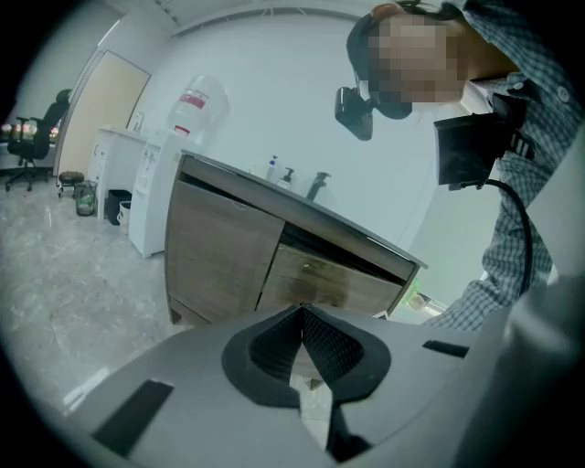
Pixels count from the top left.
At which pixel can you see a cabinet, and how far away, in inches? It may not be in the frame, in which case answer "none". <239, 266>, 14.5 inches
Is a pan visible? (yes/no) No.
